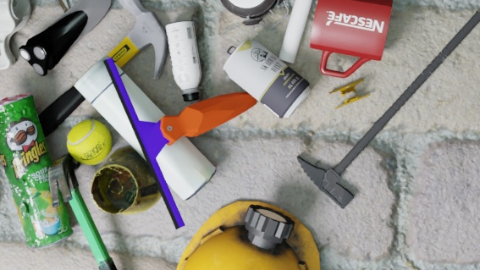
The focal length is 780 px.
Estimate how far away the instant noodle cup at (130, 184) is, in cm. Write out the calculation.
Opposite edges: (91, 186), (159, 186)
Real size across the view ≈ 9.7 cm
Size in the image = 159 − 91 = 68 px
Distance from the camera = focal length × real size / size in the image = 780 × 9.7 / 68 = 111.3 cm
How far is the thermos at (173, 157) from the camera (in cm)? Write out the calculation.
Opposite edges: (88, 69), (201, 187)
Real size across the view ≈ 23.2 cm
Size in the image = √((201 − 88)² + (187 − 69)²) = 163 px
Distance from the camera = focal length × real size / size in the image = 780 × 23.2 / 163 = 111.0 cm
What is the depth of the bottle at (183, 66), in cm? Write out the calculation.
Opposite edges: (179, 21), (191, 101)
Real size across the view ≈ 11.8 cm
Size in the image = √((191 − 179)² + (101 − 21)²) = 81 px
Distance from the camera = focal length × real size / size in the image = 780 × 11.8 / 81 = 113.6 cm
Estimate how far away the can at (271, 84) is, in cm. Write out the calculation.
Opposite edges: (229, 48), (300, 103)
Real size across the view ≈ 12.6 cm
Size in the image = √((300 − 229)² + (103 − 48)²) = 90 px
Distance from the camera = focal length × real size / size in the image = 780 × 12.6 / 90 = 109.2 cm
